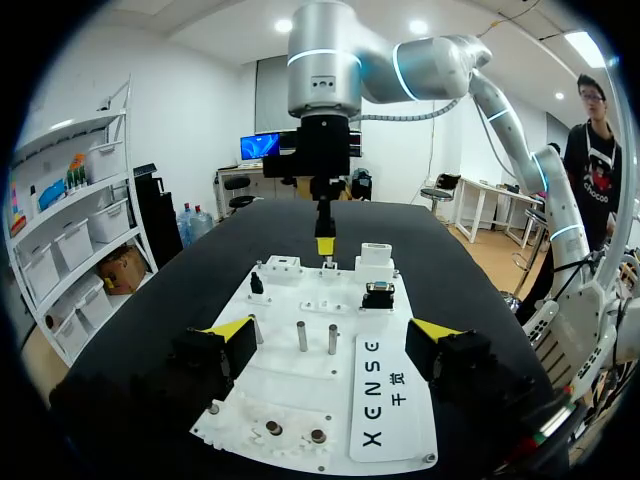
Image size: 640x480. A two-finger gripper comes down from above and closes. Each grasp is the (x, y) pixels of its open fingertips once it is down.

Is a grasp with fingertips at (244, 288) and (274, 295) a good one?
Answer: Yes

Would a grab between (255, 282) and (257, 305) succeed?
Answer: Yes

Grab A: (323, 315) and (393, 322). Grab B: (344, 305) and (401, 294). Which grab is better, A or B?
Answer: B

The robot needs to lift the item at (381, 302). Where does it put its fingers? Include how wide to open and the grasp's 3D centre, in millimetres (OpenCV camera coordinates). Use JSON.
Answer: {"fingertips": [[345, 301], [409, 305]], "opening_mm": 83, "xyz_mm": [60, 75, 254]}

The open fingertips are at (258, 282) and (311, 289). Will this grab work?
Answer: No

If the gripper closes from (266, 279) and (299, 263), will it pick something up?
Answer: Yes

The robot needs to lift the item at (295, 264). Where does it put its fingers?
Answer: [[262, 268], [309, 273]]

